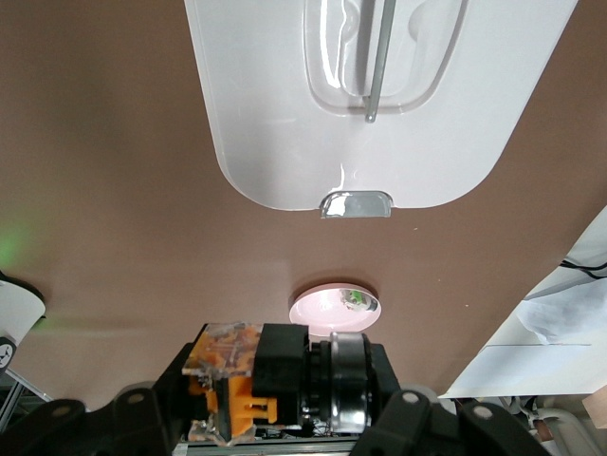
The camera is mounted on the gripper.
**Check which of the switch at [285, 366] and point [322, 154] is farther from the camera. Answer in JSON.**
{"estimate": "point [322, 154]"}

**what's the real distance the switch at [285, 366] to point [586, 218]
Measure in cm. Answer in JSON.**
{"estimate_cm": 66.0}

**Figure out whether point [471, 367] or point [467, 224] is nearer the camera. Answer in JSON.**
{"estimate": "point [467, 224]"}

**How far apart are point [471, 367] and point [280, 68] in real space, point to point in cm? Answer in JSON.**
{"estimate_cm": 106.1}

